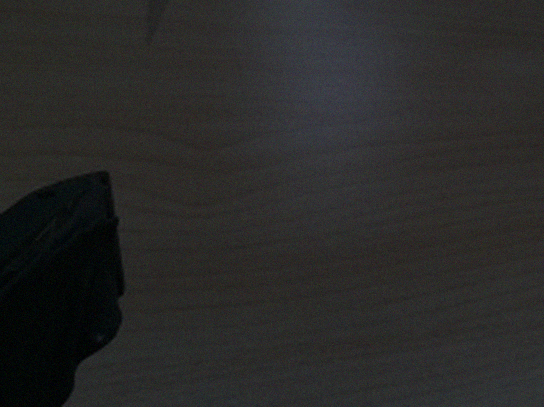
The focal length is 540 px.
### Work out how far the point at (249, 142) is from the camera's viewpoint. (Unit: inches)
7.9

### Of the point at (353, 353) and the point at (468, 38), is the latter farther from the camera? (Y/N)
Y

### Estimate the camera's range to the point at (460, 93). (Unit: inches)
9.4

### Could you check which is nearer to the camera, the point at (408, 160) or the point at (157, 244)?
point at (157, 244)

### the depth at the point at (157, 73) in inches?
8.9

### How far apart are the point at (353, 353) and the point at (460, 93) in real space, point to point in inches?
5.7

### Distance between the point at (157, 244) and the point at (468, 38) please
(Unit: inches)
7.9

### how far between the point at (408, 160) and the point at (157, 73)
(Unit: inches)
4.3

